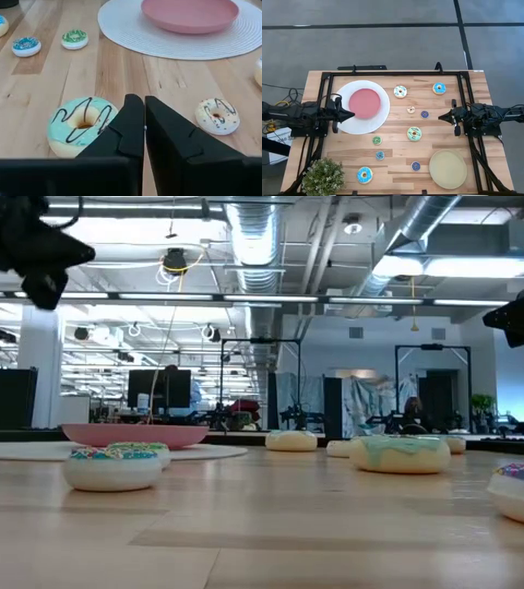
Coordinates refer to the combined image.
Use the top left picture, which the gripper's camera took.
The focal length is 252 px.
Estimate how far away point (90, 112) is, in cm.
28.2
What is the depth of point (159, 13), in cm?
54.1
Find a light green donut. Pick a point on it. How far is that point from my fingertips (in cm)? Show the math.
Where the fingertips would meet: pixel (143, 104), depth ≈ 10.9 cm
Light green donut: pixel (81, 121), depth ≈ 27.4 cm
Forward = object depth - fingertip depth = 27.4 - 10.9 = 16.5 cm
Right of the fingertips ≈ -5.1 cm
Down from the fingertips ≈ 4.7 cm
Distance = √(forward² + right² + down²) = √(16.5² + (-5.1)² + 4.7²) = 17.9 cm
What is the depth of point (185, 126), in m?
0.075
